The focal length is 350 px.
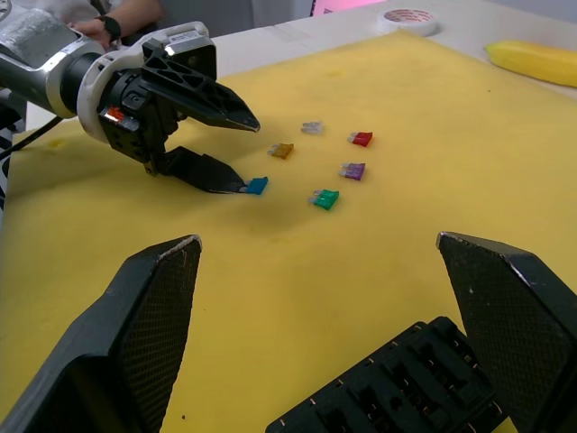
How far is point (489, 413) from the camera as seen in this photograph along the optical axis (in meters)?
0.14

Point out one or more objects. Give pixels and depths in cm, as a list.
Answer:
- blue fuse (257, 186): 27.9 cm

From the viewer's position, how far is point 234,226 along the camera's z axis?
0.812 feet

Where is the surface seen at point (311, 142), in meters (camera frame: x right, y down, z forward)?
(0.022, -0.066, 0.326)

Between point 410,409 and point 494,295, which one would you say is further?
point 410,409

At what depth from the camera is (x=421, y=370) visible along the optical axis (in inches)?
5.70

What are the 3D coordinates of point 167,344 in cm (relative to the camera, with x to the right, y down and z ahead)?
(-2.6, 2.7, 7.5)

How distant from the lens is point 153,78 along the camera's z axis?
229mm

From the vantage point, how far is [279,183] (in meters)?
0.28

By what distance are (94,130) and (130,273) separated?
223 mm

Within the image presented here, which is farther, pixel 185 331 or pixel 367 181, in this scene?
pixel 367 181

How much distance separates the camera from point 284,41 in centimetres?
57.9

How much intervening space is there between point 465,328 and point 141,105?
8.81 inches

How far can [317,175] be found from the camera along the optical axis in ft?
0.95

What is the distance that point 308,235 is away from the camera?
0.24 m

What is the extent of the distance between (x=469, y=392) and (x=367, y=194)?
15.7 cm

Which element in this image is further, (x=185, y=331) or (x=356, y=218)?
(x=356, y=218)

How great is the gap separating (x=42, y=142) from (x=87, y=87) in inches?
6.14
